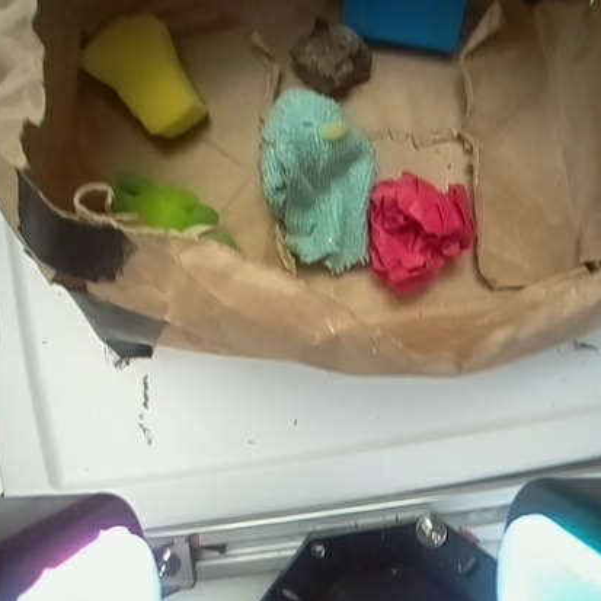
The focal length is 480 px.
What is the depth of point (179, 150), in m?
0.25
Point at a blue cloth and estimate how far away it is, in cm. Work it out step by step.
Position in the image: (316, 181)
Endpoints: (309, 264), (324, 95)
Size in pixels = sqrt((324 - 309)^2 + (264 - 95)^2) = 170 px
Actual size: about 7.6 cm
Distance = focal length * actual size / size in pixels = 480 * 7.6 / 170 = 21.5 cm
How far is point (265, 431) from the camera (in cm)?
26.4
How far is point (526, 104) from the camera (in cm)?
24.8
